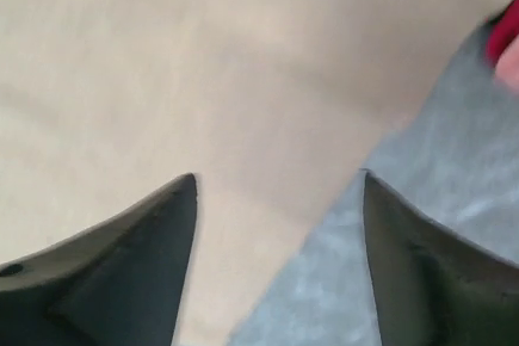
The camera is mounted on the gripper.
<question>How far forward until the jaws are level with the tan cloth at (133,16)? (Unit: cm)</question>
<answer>10.2cm</answer>
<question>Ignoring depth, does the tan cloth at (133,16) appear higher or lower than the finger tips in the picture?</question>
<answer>higher</answer>
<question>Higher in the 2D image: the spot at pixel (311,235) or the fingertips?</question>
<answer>the fingertips</answer>
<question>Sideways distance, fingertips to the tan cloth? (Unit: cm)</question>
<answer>left 7.3cm</answer>
